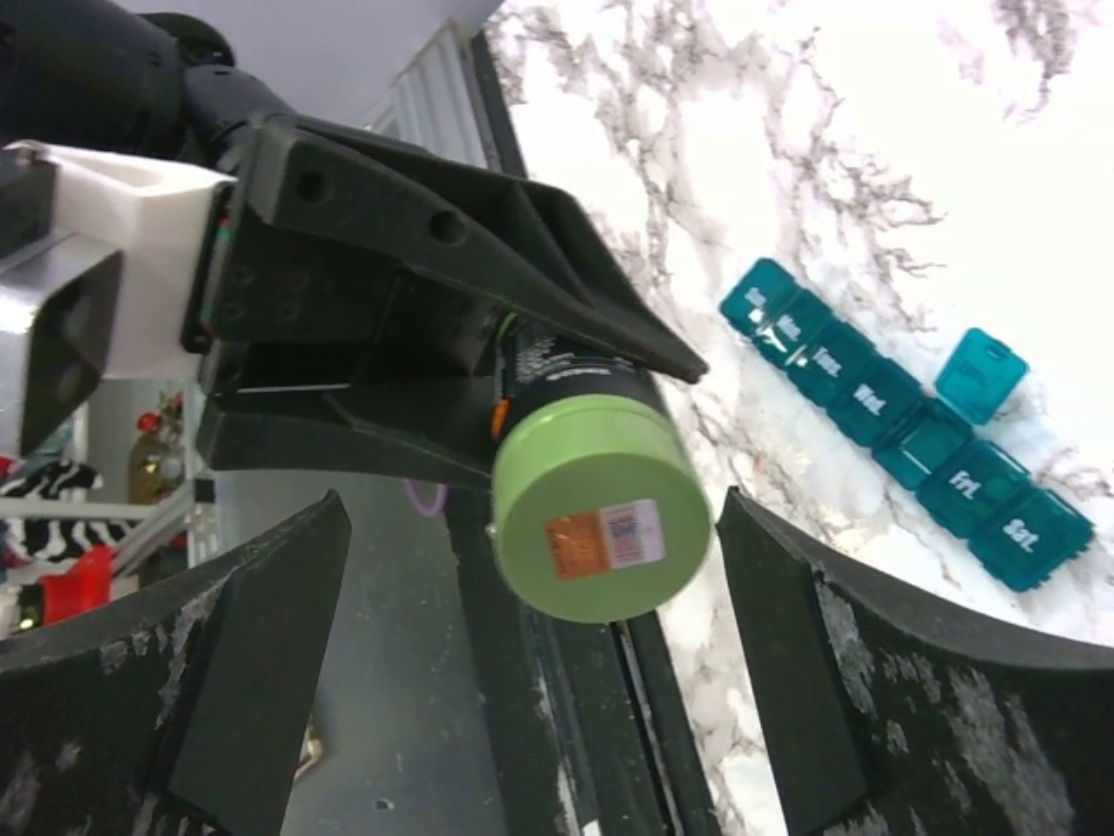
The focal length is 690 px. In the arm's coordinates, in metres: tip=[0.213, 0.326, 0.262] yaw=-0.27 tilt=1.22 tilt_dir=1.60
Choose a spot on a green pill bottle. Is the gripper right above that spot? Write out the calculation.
Green pill bottle: at (601, 518)
Spot straight below the gripper: (533, 512)
Gap right in the image ≈ 0.011 m
Gap up in the image ≈ -0.001 m
Image right, in the arm's axes = (cos(yaw), sin(yaw)) = (cos(-0.27), sin(-0.27)) = (0.964, -0.267)
Image up, in the arm's axes = (-sin(yaw), cos(yaw)) = (0.267, 0.964)
Move = gap right × image right + gap up × image up = 0.011 × (0.964, -0.267) + (-0.001) × (0.267, 0.964) = (0.010, -0.004) m
New position = tip + move = (0.213, 0.326) + (0.010, -0.004) = (0.223, 0.322) m
Length of the move = √(0.010² + (-0.004)²) = 0.011 m
Lined up (within 0.02 m)? 0.011 < 0.02, so yes
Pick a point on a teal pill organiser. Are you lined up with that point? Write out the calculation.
Teal pill organiser: at (832, 361)
Spot straight below the gripper: (533, 512)
Gap right in the image ≈ 0.002 m
Gap up in the image ≈ 0.092 m
Image right, in the arm's axes = (cos(yaw), sin(yaw)) = (cos(-0.27), sin(-0.27)) = (0.964, -0.267)
Image up, in the arm's axes = (-sin(yaw), cos(yaw)) = (0.267, 0.964)
Move = gap right × image right + gap up × image up = 0.002 × (0.964, -0.267) + 0.092 × (0.267, 0.964) = (0.026, 0.088) m
New position = tip + move = (0.213, 0.326) + (0.026, 0.088) = (0.239, 0.414) m
Length of the move = √(0.026² + 0.088²) = 0.092 m
Lined up (within 0.02 m)? 0.092 ≥ 0.02, so no
